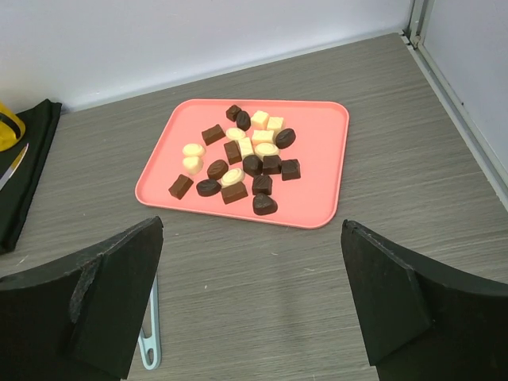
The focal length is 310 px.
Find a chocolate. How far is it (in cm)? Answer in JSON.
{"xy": [184, 182], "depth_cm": 46.2}
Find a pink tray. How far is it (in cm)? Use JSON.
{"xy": [307, 200], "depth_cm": 41.9}
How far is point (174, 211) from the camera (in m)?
0.46
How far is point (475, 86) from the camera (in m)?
0.44
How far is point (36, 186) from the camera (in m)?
0.55
